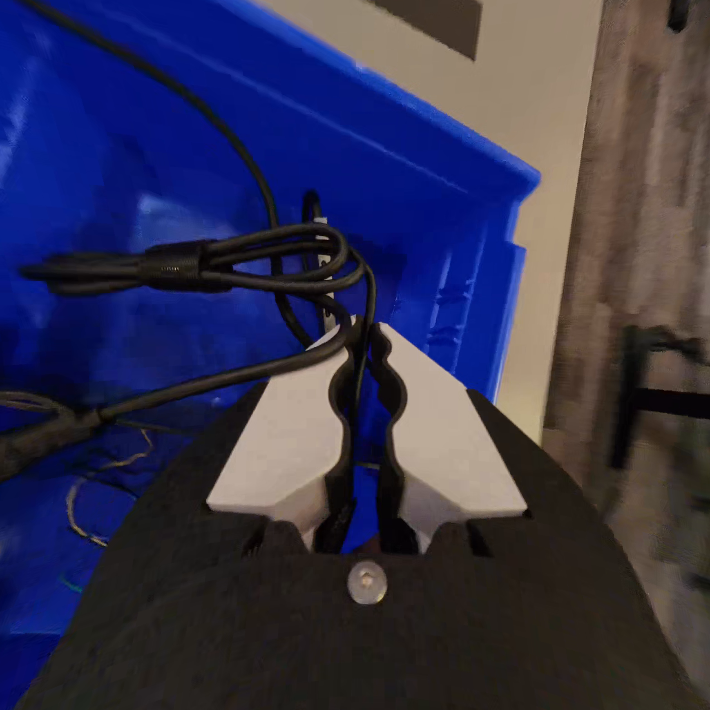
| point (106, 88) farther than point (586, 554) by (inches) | 3 |
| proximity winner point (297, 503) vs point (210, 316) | point (297, 503) |
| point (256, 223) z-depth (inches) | 8 |
